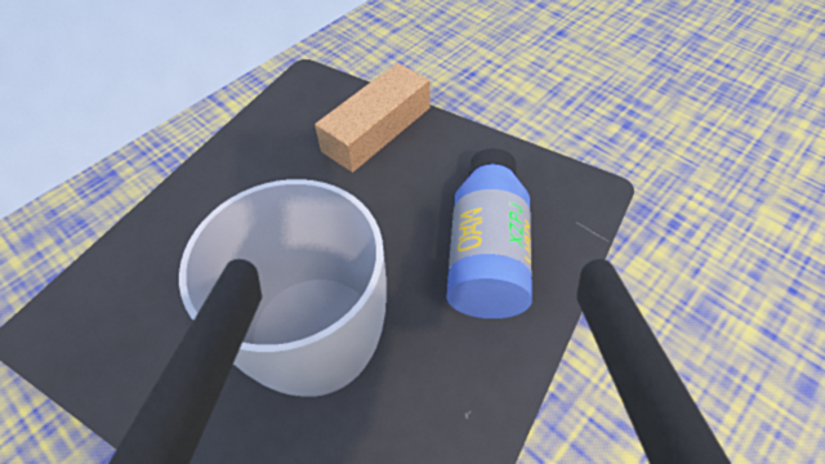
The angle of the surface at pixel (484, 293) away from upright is 0°.
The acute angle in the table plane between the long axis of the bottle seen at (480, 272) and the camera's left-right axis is 84°.
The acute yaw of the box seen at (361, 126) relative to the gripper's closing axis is 50°.
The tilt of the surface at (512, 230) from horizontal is 26°.
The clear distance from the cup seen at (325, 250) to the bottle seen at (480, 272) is 3.5 cm.
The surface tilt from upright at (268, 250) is 6°.
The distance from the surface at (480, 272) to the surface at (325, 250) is 8.9 cm.
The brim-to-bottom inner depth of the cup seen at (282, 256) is 8.0 cm.
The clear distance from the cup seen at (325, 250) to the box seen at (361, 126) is 8.3 cm.
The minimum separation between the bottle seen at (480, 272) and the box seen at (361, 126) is 7.0 cm.
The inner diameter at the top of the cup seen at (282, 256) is 8.3 cm.
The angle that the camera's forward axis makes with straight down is 35°.
